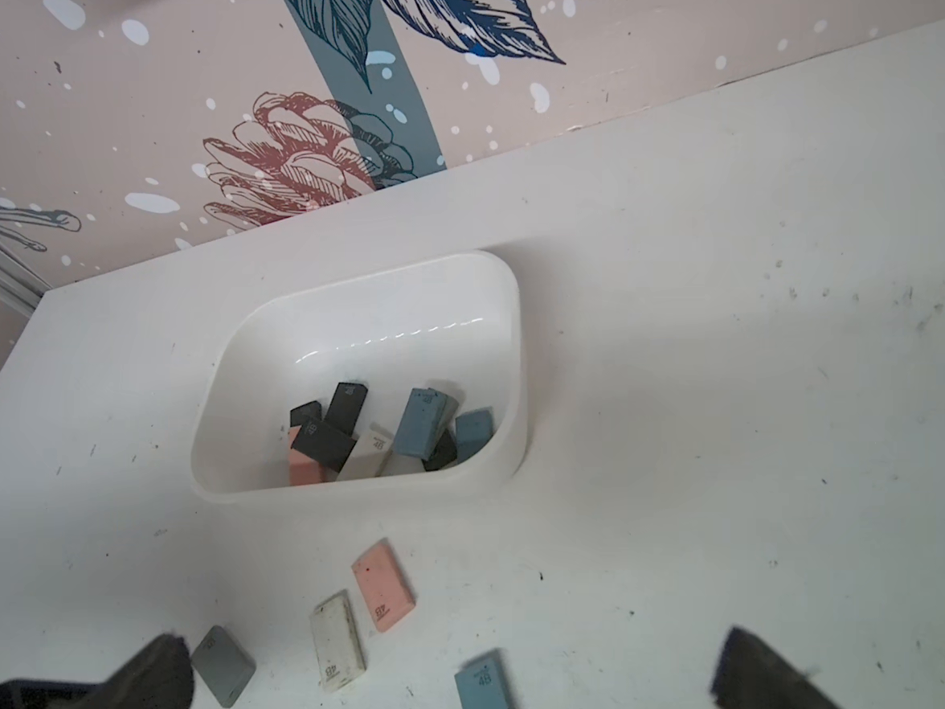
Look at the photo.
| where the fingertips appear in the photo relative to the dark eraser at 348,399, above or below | below |
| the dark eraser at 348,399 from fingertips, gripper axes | 84 millimetres to the left, then 134 millimetres down, then 303 millimetres forward |
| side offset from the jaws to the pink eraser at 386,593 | 42 millimetres to the left |
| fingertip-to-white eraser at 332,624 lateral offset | 76 millimetres to the left |
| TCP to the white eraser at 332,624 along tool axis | 169 millimetres |
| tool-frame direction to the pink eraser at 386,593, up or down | down |
